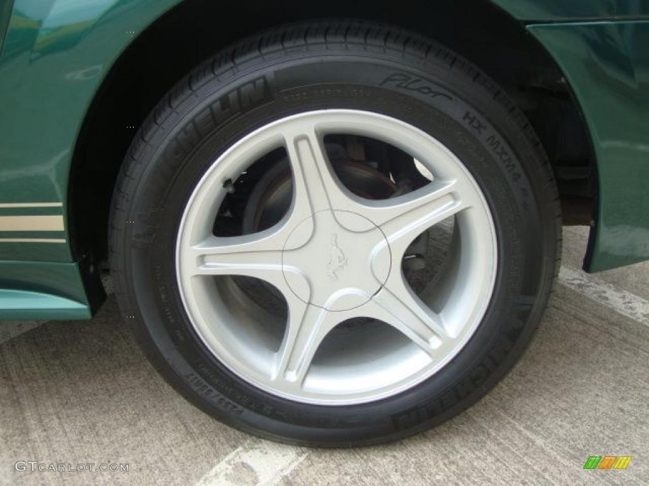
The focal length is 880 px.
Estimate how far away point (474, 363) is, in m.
1.33
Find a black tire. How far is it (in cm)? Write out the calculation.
Position in the image: (311, 87)
Opposite edges: (113, 233), (554, 190)
Size in pixels = sqrt((554 - 113)**2 + (233 - 190)**2) = 443 px
Actual size ~ 63.0 cm
Distance from the camera = focal length * actual size / size in pixels = 880 * 63.0 / 443 = 125.1 cm
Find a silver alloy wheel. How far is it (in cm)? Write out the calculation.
Position in the image: (336, 265)
Opposite edges: (179, 278), (495, 254)
Size in pixels = sqrt((495 - 179)**2 + (278 - 254)**2) = 317 px
Actual size ~ 47.4 cm
Distance from the camera = focal length * actual size / size in pixels = 880 * 47.4 / 317 = 131.6 cm
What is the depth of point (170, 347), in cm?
132.0
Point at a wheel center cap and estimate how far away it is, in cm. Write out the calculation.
Position in the image: (336, 260)
Opposite edges: (281, 264), (390, 257)
Size in pixels = sqrt((390 - 281)**2 + (264 - 257)**2) = 109 px
Actual size ~ 16.3 cm
Distance from the camera = focal length * actual size / size in pixels = 880 * 16.3 / 109 = 131.6 cm
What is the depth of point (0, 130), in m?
1.20
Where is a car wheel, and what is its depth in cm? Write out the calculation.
Position in the image: (334, 236)
Opposite edges: (113, 255), (558, 213)
Size in pixels = sqrt((558 - 113)**2 + (255 - 213)**2) = 447 px
Actual size ~ 66.1 cm
Distance from the camera = focal length * actual size / size in pixels = 880 * 66.1 / 447 = 130.1 cm
